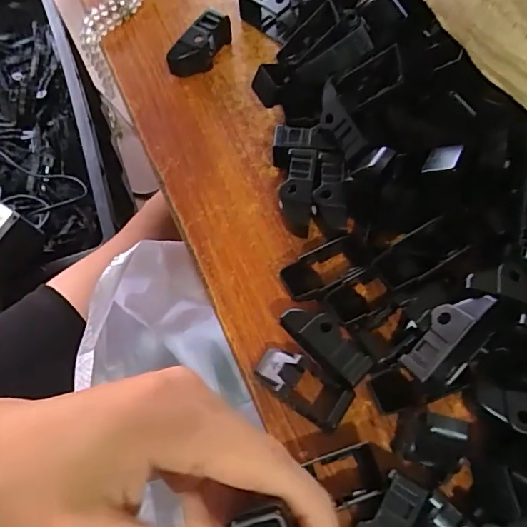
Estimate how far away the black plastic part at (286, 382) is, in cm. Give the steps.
Edge pixels: (262, 355), (344, 414)
Real size ≈ 5.0 cm
Size in the image = √((344 - 262)² + (414 - 355)²) = 101 px
Focal length ≈ 490 px
Distance from the camera = focal length · real size / size in the image = 490 · 5.0 / 101 = 24.3 cm
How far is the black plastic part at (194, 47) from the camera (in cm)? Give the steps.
Edge pixels: (227, 15), (176, 76)
Real size ≈ 5.4 cm
Size in the image = √((227 - 176)² + (76 - 15)²) = 80 px
Distance from the camera = focal length · real size / size in the image = 490 · 5.4 / 80 = 33.1 cm
